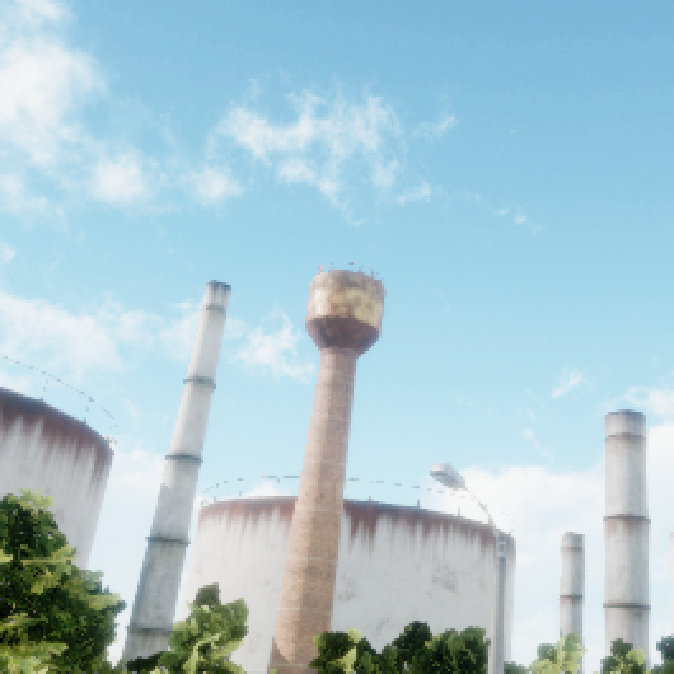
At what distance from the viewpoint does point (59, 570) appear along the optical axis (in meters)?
24.8

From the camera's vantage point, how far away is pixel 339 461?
7466 cm

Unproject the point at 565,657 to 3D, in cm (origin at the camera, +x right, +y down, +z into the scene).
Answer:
(1278, 1777, 4261)

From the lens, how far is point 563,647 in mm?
42832

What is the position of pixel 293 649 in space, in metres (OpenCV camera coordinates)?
(-3.01, 26.23, 67.46)

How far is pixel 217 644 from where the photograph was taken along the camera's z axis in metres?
32.2

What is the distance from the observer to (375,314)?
262 feet

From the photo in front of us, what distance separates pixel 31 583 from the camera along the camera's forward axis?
25.5m

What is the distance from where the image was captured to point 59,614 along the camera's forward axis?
24.9 metres

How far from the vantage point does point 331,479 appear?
73.6 m

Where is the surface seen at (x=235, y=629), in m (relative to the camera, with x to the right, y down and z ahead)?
(-3.73, 11.74, 32.61)

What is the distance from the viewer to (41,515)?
85.1 feet
